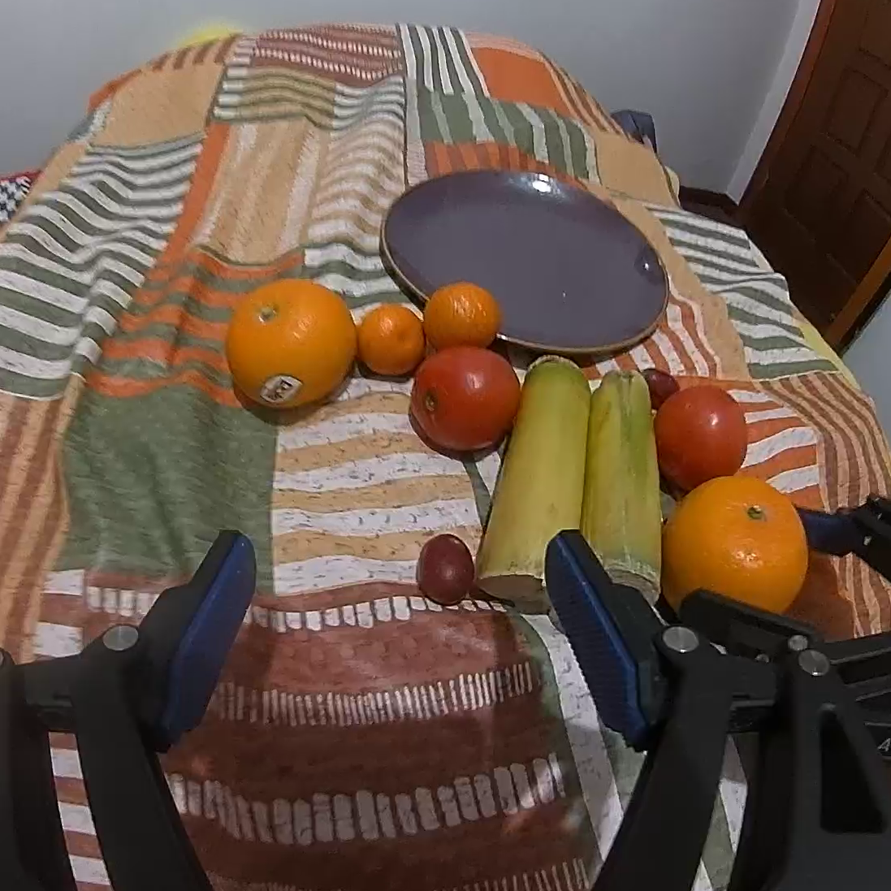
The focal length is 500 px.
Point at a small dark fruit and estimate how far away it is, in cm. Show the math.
Position in the image: (443, 572)
Endpoints: (417, 569), (473, 569)
Span in the image = 473 - 417 = 56 px
True span ≈ 2.0 cm
Distance from the camera = focal length × true span / span in the image = 500 × 2.0 / 56 = 17.9 cm
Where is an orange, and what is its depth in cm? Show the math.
Position in the image: (290, 340)
Endpoints: (228, 360), (354, 325)
Span in the image = √((354 - 228)² + (360 - 325)²) = 131 px
True span ≈ 6.0 cm
Distance from the camera = focal length × true span / span in the image = 500 × 6.0 / 131 = 22.9 cm
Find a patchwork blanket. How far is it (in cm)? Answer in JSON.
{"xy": [394, 763], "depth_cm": 12.7}
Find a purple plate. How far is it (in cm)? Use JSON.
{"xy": [574, 278], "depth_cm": 31.4}
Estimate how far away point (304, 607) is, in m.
0.17
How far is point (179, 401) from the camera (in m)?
0.21
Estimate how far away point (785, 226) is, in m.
1.56
